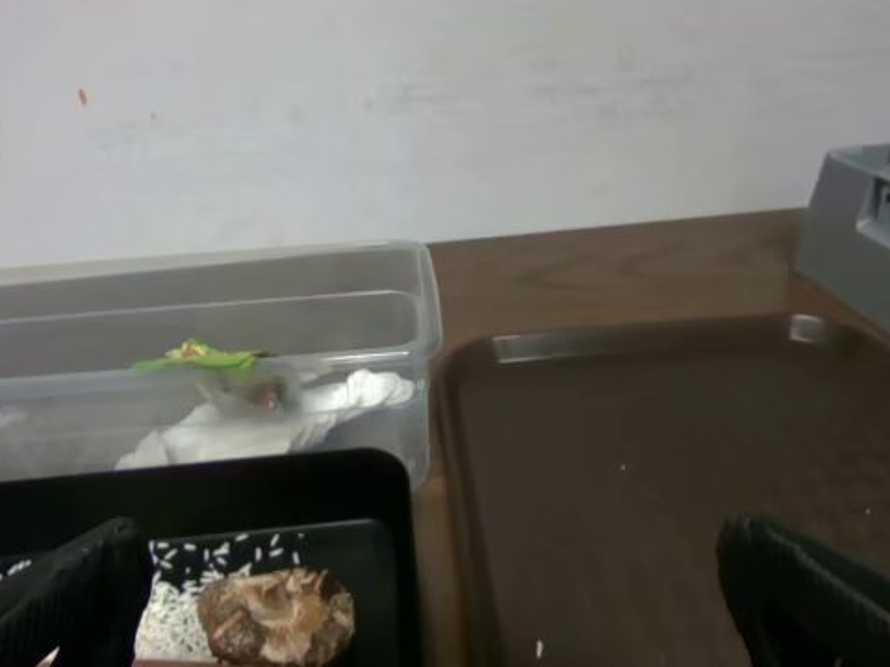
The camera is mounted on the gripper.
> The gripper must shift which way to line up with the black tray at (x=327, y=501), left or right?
left
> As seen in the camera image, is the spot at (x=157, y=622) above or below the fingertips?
Below
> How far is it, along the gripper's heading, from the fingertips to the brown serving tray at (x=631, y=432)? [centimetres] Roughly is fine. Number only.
23
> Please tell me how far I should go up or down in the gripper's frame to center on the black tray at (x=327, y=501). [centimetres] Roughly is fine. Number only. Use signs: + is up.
-14
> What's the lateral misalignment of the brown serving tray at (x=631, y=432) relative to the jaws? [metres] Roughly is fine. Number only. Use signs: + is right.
+0.12
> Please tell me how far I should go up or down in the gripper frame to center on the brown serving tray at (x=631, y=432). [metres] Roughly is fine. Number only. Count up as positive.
-0.14
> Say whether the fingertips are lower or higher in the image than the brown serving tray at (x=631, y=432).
Lower
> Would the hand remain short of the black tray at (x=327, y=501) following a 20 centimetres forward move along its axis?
No
